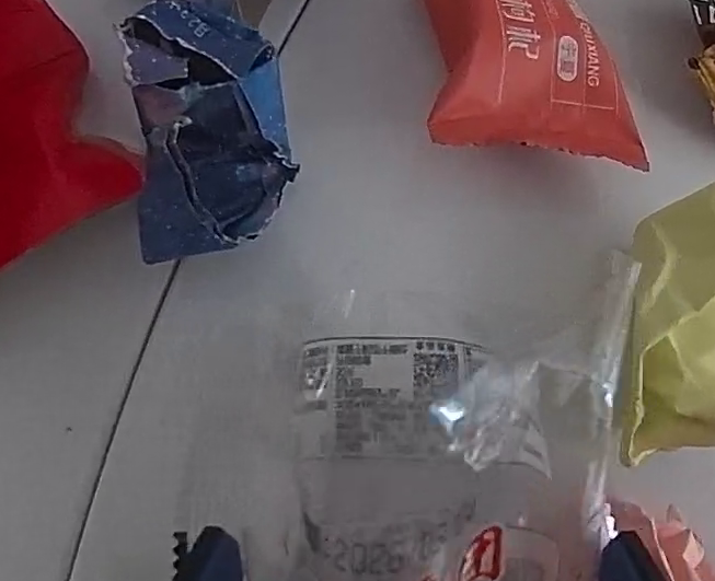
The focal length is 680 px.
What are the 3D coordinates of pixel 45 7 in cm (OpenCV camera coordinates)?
(-7.9, -7.3, 14.7)

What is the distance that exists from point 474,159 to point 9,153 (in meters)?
0.11

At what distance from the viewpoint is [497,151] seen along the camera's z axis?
167 millimetres

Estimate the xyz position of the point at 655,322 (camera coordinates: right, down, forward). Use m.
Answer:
(0.065, 0.006, 0.138)

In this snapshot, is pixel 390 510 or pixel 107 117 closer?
pixel 390 510

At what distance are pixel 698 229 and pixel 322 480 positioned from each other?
4.09 inches

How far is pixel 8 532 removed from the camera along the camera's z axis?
13.3 centimetres

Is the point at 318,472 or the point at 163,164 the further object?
the point at 163,164

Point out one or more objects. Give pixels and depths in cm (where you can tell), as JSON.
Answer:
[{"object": "clear plastic snack wrapper", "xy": [417, 547]}, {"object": "yellow paper wad", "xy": [699, 327], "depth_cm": 14.2}]

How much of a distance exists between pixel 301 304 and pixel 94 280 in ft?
0.16

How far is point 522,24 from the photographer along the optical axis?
14.8 centimetres

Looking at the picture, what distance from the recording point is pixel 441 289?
0.16m

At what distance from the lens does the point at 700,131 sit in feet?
0.58

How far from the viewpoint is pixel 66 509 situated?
0.446 ft

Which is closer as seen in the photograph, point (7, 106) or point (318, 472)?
point (318, 472)

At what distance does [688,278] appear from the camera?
140mm

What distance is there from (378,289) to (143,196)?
0.06 m

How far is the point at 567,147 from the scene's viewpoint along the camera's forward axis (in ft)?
0.49
